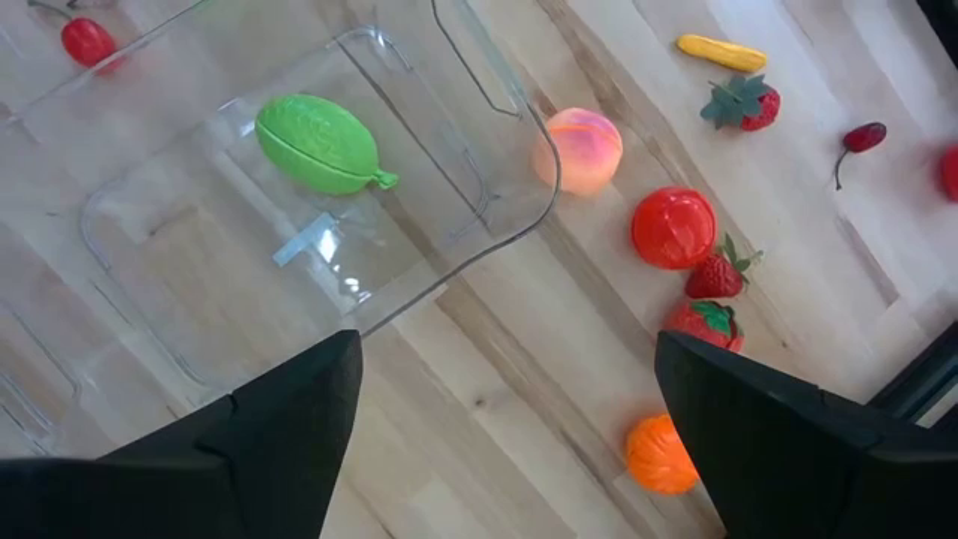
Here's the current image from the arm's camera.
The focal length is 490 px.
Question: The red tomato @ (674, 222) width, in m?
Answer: 0.05 m

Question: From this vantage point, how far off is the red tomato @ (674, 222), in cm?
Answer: 31 cm

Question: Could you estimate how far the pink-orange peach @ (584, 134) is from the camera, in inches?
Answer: 11 in

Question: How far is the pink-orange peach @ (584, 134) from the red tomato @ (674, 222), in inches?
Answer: 3 in

